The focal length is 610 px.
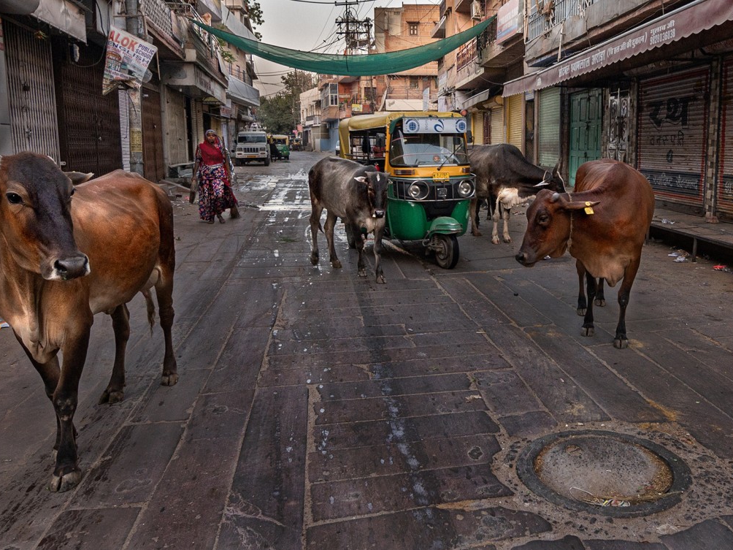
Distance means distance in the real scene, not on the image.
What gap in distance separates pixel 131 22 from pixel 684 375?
11.0 metres

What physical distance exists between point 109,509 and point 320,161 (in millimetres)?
7201

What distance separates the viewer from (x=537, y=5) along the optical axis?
53.2 ft

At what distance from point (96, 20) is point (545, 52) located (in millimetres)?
10508

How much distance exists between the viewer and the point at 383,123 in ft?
34.8

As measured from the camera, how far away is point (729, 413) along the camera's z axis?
390 cm

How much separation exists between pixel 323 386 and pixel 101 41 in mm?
11296

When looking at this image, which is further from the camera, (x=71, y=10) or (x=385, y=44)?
(x=385, y=44)

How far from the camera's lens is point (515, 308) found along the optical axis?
6466 millimetres

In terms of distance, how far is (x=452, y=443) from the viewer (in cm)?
363

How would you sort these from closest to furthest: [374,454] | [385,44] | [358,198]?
[374,454] → [358,198] → [385,44]

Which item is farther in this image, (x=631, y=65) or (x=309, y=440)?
(x=631, y=65)

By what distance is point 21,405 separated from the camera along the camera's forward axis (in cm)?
434

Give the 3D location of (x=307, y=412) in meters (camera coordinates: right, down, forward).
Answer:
(-0.39, 0.92, 4.10)

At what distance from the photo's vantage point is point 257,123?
74.4 meters

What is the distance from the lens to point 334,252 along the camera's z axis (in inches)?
345

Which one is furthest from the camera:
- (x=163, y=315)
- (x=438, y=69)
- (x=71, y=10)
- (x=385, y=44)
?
(x=385, y=44)

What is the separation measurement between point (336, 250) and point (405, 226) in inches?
73.7

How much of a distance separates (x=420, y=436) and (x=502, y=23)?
17964 mm

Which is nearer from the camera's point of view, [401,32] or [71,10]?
[71,10]

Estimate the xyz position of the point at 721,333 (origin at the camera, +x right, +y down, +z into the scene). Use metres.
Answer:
(3.23, 0.53, 5.46)

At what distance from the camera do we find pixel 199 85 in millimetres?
21799

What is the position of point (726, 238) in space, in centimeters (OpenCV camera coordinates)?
(484, -49, 808)
